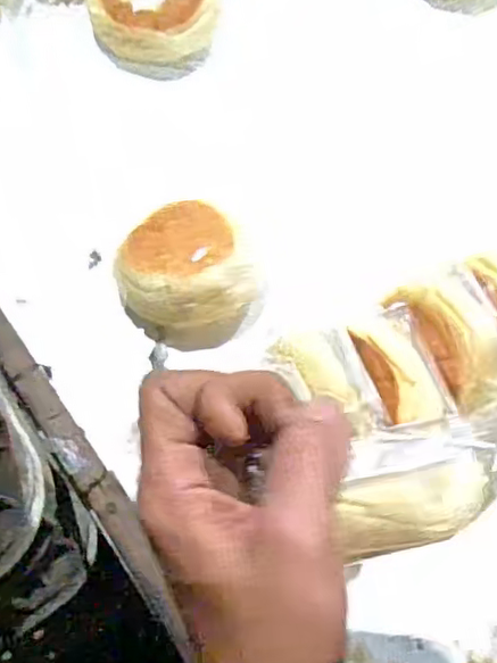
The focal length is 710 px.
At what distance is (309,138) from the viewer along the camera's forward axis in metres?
0.612

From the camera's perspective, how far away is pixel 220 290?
0.448m

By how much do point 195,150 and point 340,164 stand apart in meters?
0.120

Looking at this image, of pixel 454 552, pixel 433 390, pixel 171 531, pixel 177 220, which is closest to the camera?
pixel 171 531

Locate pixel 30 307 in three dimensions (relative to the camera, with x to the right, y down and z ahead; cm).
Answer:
(-15.0, -1.6, 49.1)

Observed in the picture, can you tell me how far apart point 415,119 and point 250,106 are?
13.6cm

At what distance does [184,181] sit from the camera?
23.14 inches

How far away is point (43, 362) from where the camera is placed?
1.543 feet

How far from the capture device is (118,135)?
58.6 cm

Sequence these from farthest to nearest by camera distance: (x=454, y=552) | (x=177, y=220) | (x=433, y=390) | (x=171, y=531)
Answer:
(x=177, y=220) > (x=454, y=552) > (x=433, y=390) > (x=171, y=531)

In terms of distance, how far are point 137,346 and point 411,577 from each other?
0.241 m

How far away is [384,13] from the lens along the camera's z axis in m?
0.613

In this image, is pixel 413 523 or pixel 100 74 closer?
pixel 413 523

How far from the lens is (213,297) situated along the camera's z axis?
0.450 metres

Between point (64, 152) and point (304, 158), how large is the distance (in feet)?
0.633

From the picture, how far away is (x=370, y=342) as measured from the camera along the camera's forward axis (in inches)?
15.70

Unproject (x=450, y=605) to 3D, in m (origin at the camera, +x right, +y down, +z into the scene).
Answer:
(0.120, 0.162, 0.414)

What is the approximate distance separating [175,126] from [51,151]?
0.346 ft

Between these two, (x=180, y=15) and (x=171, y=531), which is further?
(x=180, y=15)

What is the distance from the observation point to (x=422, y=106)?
0.612m

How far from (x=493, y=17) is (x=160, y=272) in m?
0.355

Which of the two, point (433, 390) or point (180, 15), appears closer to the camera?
point (433, 390)

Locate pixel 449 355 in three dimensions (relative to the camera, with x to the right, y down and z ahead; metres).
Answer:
(0.111, 0.014, 0.400)
